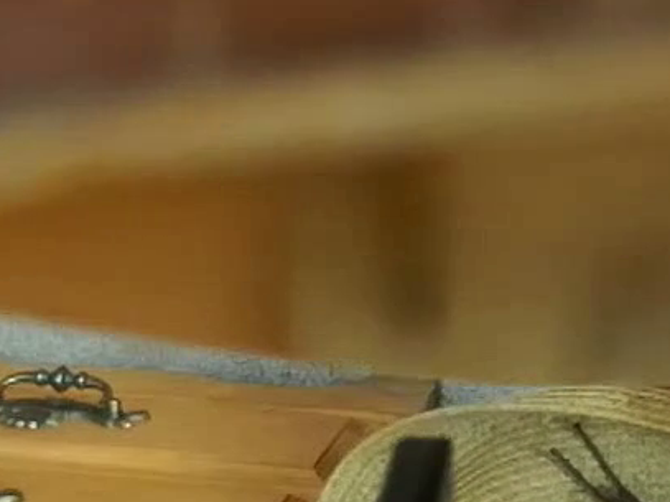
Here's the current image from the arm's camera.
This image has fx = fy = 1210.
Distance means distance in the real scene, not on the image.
The vector from point 41,481 to point 193,415 has a length of 14.7 centimetres.
Going straight from point 494,469 to point 89,483 covers 21.9 centimetres.
Straight-line distance, point 341,418 to point 5,410: 18.1 centimetres.
Given point 193,415 and point 41,481, the farther one from the lens is point 193,415.
Between point 5,410 and point 89,483, the one closer to the camera is point 89,483.
The depth of point 494,469 is 44.3 centimetres.
The depth of point 341,418 is 71.8 centimetres.
